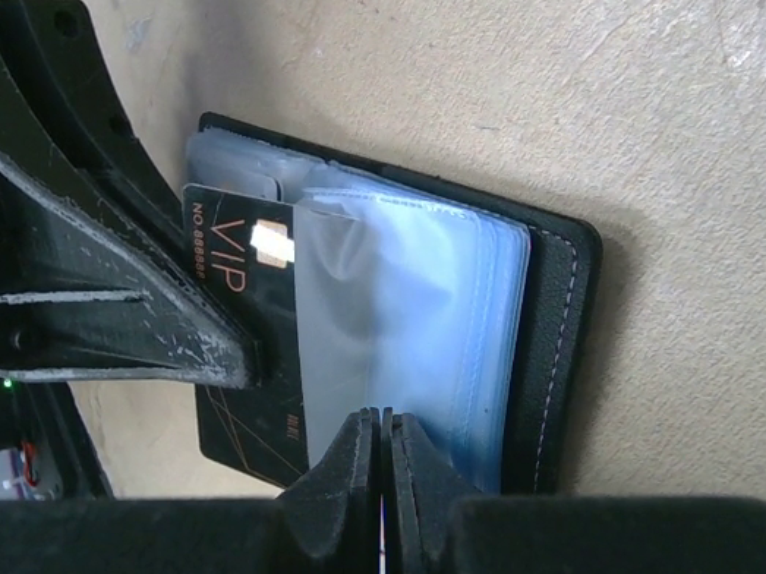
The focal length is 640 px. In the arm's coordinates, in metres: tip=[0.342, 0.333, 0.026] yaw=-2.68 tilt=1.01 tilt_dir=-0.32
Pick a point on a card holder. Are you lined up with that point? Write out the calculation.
Card holder: pixel (558, 349)
Going straight down, the gripper lands at: (431, 423)
Gap right in the picture ≈ 0.041 m
Gap up in the picture ≈ 0.026 m
Picture right, in the arm's axes = (cos(yaw), sin(yaw)) = (cos(-2.68), sin(-2.68)) = (-0.895, -0.445)
Picture up, in the arm's axes = (-sin(yaw), cos(yaw)) = (0.445, -0.895)
Move = gap right × picture right + gap up × picture up = 0.041 × (-0.895, -0.445) + 0.026 × (0.445, -0.895) = (-0.025, -0.042) m
New position = tip + move = (0.342, 0.333) + (-0.025, -0.042) = (0.317, 0.291) m
Length of the move = √((-0.025)² + (-0.042)²) = 0.049 m
Lined up (within 0.02 m)? 0.049 ≥ 0.02, so no
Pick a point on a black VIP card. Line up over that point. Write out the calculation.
Black VIP card: pixel (233, 276)
Going straight down, the gripper lands at: (431, 423)
Gap right in the picture ≈ -0.043 m
Gap up in the picture ≈ 0.036 m
Picture right, in the arm's axes = (cos(yaw), sin(yaw)) = (cos(-2.68), sin(-2.68)) = (-0.895, -0.445)
Picture up, in the arm's axes = (-sin(yaw), cos(yaw)) = (0.445, -0.895)
Move = gap right × picture right + gap up × picture up = -0.043 × (-0.895, -0.445) + 0.036 × (0.445, -0.895) = (0.055, -0.013) m
New position = tip + move = (0.342, 0.333) + (0.055, -0.013) = (0.397, 0.320) m
Length of the move = √(0.055² + (-0.013)²) = 0.057 m
Lined up to begin with (within 0.02 m)? 0.057 ≥ 0.02, so no
